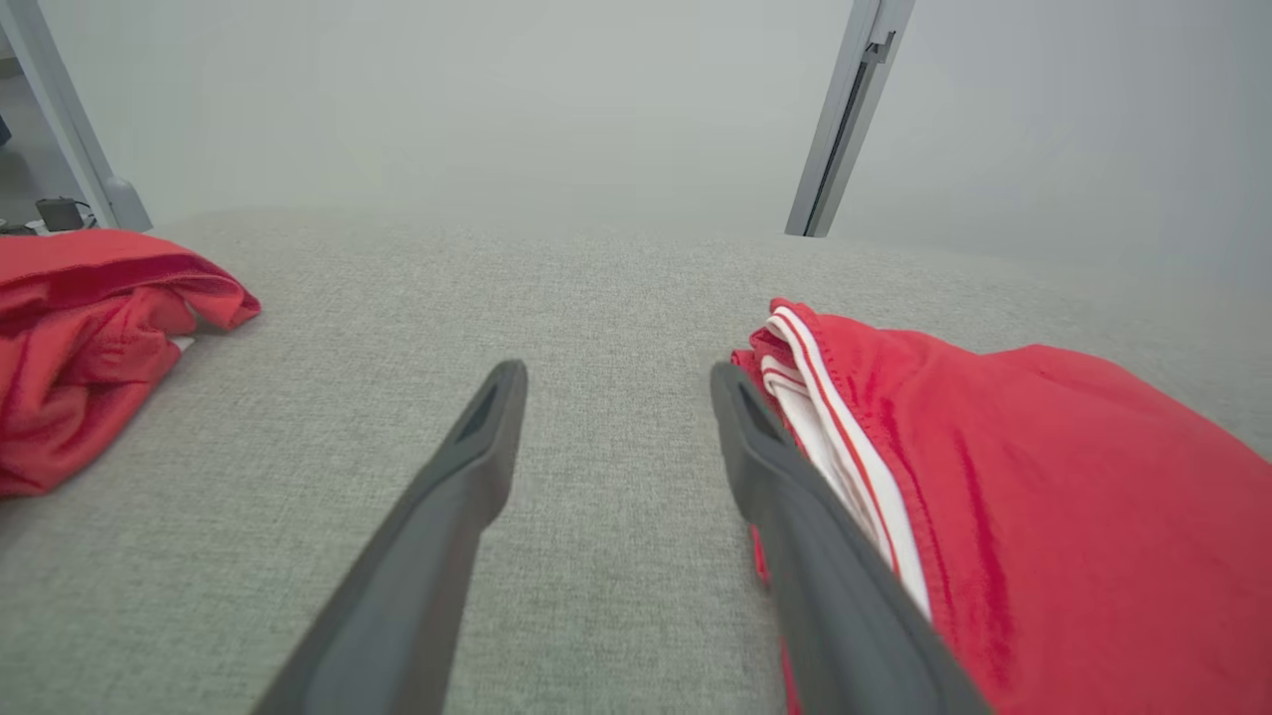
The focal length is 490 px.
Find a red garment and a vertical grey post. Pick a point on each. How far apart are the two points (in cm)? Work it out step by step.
Red garment: pixel (99, 286), depth: about 17.8 cm
Vertical grey post: pixel (885, 31), depth: about 54.9 cm
Offset in the image plane: about 60.4 cm
Depth offset = 54.9 - 17.8 = 37.1 cm
Total distance = sqrt(offset in the image plane^2 + depth offset^2) = sqrt(60.4^2 + 37.1^2) = 70.9 cm
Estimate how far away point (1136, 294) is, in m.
0.357
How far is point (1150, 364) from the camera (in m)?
0.269
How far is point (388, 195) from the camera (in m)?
0.678
